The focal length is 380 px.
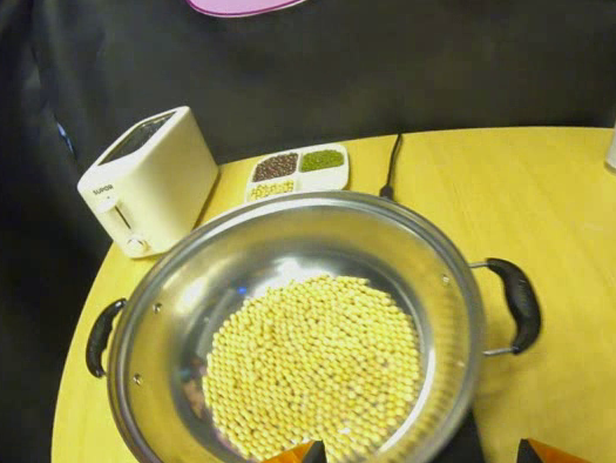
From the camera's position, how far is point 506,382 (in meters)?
0.25

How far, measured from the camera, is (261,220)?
32.4 cm

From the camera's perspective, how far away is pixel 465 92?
1.734ft

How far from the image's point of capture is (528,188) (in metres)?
0.44

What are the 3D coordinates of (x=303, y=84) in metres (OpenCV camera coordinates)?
(-0.022, -0.265, 0.559)

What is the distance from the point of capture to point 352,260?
311 millimetres

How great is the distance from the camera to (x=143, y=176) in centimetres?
43.2

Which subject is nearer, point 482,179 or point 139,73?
point 482,179

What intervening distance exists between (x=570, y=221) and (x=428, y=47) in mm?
354

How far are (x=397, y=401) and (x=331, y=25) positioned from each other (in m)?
0.54

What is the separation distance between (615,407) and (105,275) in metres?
0.66

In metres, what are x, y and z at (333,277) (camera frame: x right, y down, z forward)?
(0.021, 0.044, 0.315)

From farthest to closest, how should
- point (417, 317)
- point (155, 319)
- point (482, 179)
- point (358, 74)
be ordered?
1. point (358, 74)
2. point (482, 179)
3. point (155, 319)
4. point (417, 317)

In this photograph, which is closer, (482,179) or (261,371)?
(261,371)

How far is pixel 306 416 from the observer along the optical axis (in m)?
0.24

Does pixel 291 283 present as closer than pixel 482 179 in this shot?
Yes

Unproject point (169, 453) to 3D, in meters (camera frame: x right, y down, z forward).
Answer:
(-0.108, 0.159, 0.204)

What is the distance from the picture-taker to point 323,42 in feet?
1.66

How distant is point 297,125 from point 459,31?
30.7 cm

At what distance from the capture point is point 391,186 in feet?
1.64

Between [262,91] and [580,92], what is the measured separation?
20.67 inches

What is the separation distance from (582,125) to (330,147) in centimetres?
45.1

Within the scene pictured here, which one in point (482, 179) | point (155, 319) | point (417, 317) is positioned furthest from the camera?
point (482, 179)
